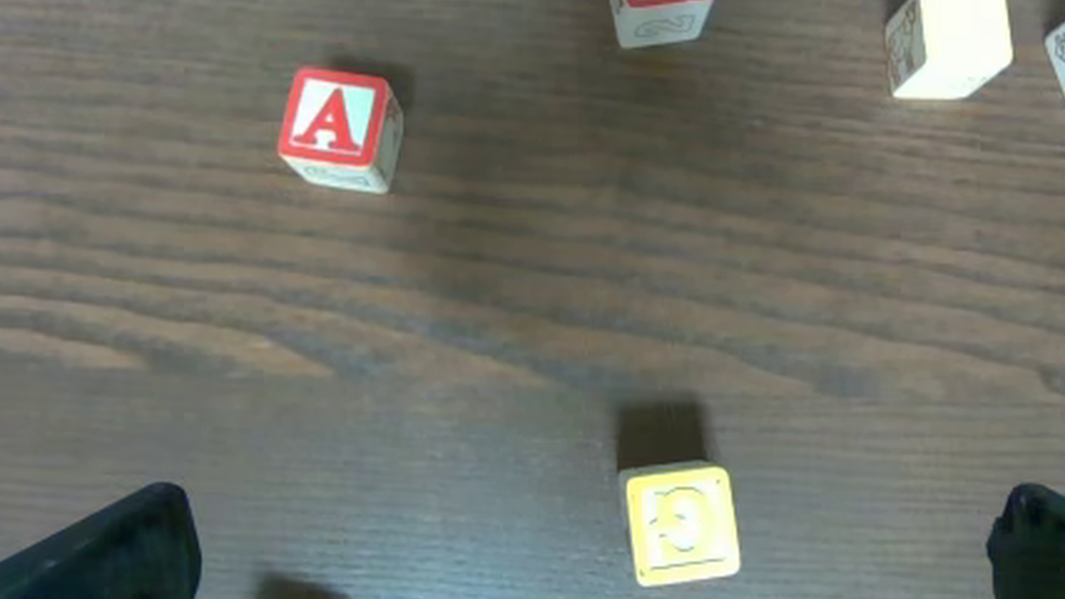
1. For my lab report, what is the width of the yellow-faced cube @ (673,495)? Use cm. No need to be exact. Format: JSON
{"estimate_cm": 3}
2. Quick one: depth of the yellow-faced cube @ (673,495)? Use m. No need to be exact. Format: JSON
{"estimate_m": 0.23}
